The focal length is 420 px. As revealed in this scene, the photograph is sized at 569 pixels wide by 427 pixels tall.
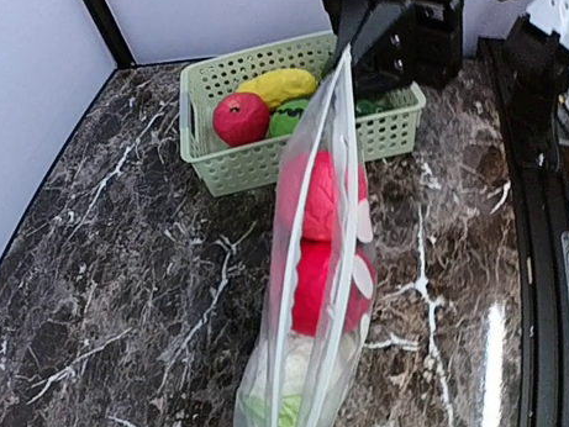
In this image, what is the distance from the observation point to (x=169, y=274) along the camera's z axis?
48.6 centimetres

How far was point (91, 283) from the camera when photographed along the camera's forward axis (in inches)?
19.60

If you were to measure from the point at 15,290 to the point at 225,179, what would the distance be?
1.131 ft

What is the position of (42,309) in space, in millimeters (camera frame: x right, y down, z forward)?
(-319, 124, 485)

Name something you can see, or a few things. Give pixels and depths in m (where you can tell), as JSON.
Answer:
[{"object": "white cauliflower", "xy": [280, 377]}, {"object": "light-green basket", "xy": [226, 154], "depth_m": 0.471}]

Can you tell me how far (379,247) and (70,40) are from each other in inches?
26.80

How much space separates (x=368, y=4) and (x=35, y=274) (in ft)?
1.760

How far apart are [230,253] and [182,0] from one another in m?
0.544

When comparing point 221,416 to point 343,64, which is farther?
point 221,416

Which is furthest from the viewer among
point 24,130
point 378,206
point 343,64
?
point 24,130

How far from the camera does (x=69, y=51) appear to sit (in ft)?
2.308

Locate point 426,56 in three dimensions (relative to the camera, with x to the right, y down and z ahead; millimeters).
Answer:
(101, -110, 273)

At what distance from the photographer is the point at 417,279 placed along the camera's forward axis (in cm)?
43.2

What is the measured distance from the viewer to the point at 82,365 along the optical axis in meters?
0.430

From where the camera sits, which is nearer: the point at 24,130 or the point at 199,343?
the point at 199,343

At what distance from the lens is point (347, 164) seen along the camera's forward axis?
21.0 centimetres

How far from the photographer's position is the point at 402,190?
1.647ft

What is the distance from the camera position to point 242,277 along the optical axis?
469mm
